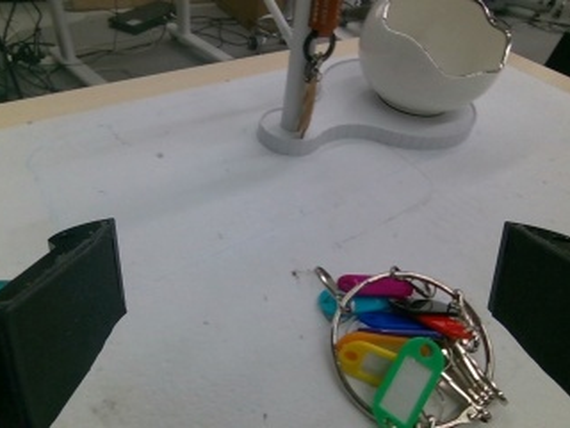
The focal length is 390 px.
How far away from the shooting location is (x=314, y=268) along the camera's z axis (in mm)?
257

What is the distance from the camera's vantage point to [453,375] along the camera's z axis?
20.8 cm

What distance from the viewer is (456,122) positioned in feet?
1.303

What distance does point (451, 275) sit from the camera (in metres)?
0.269

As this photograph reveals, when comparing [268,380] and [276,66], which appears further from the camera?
[276,66]

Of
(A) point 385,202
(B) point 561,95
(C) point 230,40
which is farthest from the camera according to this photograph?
(C) point 230,40

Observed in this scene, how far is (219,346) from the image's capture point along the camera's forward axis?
0.689 ft

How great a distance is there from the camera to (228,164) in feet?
1.056

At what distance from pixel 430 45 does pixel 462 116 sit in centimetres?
8.5

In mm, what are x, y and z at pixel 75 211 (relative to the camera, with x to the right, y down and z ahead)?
(-147, -2, 263)

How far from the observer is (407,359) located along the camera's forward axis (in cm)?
19.5

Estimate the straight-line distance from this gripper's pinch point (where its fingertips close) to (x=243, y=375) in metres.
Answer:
0.119

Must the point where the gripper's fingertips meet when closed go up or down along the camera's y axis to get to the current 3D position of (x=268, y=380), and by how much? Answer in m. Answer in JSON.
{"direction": "down", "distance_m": 0.079}

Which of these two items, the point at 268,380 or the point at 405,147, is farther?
the point at 405,147

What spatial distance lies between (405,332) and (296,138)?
0.625 feet

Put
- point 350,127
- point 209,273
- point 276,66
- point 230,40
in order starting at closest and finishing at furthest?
1. point 209,273
2. point 350,127
3. point 276,66
4. point 230,40

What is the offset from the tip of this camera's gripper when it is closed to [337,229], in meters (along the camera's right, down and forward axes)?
(0.034, 0.004, 0.171)

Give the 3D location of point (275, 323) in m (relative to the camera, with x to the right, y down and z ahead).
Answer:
(-0.006, 0.064, 0.225)

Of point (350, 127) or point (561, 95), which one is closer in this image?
point (350, 127)

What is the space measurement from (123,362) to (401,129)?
0.998 feet

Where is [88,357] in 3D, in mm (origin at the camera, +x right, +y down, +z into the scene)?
(-36, 26, 69)

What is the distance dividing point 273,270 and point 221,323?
5.0 centimetres

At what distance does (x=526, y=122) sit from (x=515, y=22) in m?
2.965

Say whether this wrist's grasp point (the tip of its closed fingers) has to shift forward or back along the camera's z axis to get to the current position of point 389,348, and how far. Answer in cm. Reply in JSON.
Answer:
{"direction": "forward", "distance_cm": 8.9}

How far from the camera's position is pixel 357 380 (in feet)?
0.675

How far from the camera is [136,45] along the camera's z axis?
1885 mm
